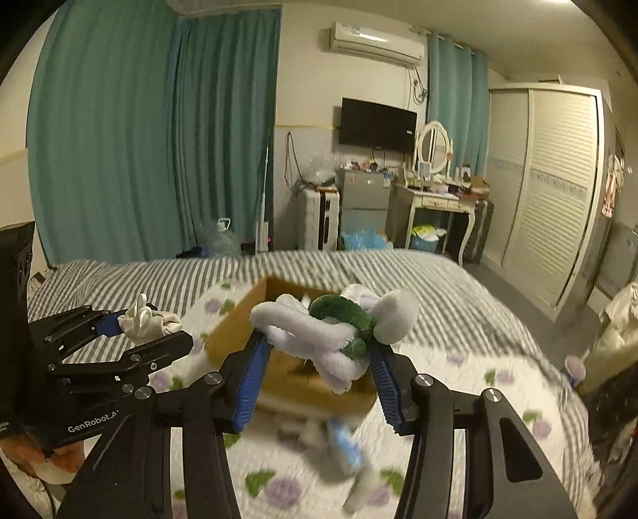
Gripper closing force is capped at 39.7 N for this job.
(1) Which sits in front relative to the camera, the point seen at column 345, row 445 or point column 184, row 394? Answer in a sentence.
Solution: Between the point seen at column 345, row 445 and point column 184, row 394, the one that comes first in depth is point column 184, row 394.
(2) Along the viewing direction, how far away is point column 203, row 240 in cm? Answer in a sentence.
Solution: The camera sees point column 203, row 240 at a depth of 193.8cm.
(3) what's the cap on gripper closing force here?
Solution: The gripper closing force is capped at 39.7 N.
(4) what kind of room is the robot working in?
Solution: a bedroom
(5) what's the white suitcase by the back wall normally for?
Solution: packing belongings for travel
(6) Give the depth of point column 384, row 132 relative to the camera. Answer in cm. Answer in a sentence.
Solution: The camera sees point column 384, row 132 at a depth of 188.0cm.
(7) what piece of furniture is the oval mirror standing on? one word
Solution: table
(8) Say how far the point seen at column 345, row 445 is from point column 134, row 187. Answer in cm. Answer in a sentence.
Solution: The estimated distance from point column 134, row 187 to the point seen at column 345, row 445 is 168.5cm.
